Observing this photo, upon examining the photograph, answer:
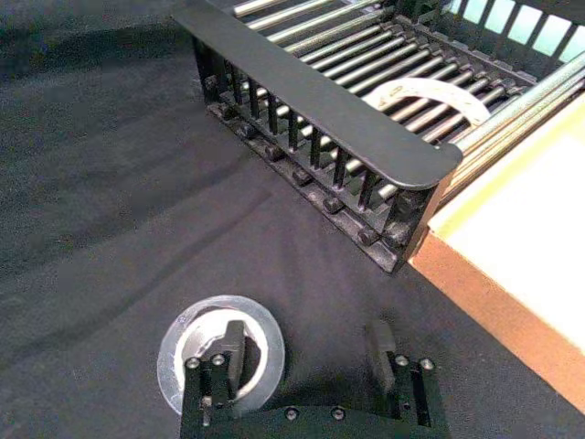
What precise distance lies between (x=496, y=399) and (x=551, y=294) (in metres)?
0.074

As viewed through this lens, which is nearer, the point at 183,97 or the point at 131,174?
the point at 131,174

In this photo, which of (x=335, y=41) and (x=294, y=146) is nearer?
(x=294, y=146)

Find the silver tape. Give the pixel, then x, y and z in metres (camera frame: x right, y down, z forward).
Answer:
(187,337), at (-0.052, 0.055, 0.174)

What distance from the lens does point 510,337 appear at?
18.4 cm

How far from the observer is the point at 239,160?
0.909 feet

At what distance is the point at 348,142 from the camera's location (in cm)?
16.0

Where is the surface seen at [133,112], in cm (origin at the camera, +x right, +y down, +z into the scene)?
(-14.1, -9.8, 31.3)

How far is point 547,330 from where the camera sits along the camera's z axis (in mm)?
162

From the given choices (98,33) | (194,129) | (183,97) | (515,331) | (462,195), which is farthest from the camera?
(98,33)

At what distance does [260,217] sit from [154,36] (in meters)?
0.285

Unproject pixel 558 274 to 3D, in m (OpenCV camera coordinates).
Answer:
(0.159, 0.030, 0.215)

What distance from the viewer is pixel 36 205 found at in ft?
0.825

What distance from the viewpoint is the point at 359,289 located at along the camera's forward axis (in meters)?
0.212

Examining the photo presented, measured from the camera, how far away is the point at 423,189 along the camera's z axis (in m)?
0.159

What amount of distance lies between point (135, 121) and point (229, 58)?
0.142m

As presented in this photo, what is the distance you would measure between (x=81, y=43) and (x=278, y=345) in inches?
15.86

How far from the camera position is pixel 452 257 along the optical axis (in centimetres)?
18.7
